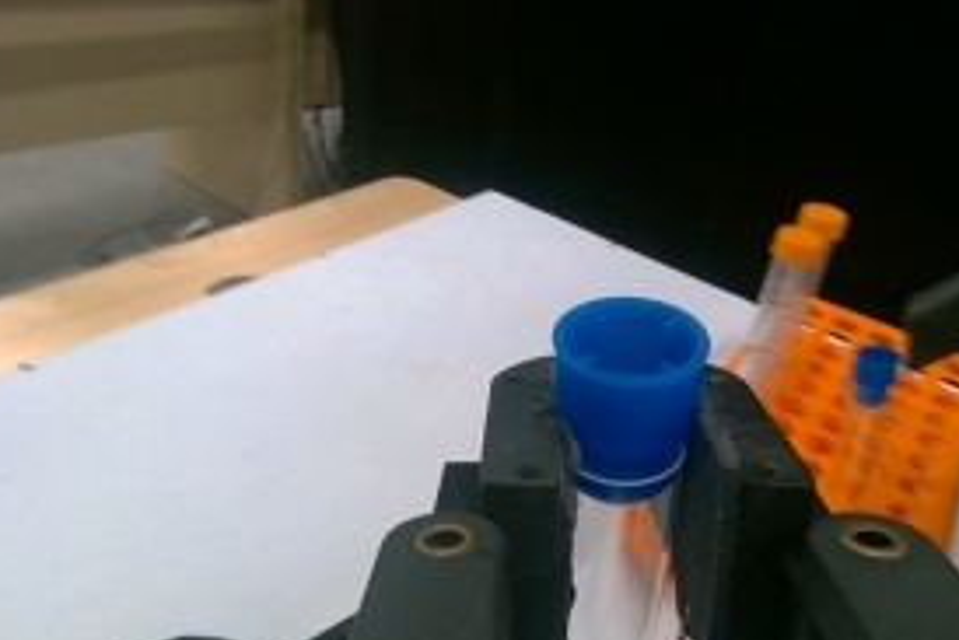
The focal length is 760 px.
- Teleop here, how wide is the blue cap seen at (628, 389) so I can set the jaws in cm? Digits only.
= 1.7
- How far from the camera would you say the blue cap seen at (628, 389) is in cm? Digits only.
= 8.9
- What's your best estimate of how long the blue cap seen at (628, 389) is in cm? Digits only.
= 2.6
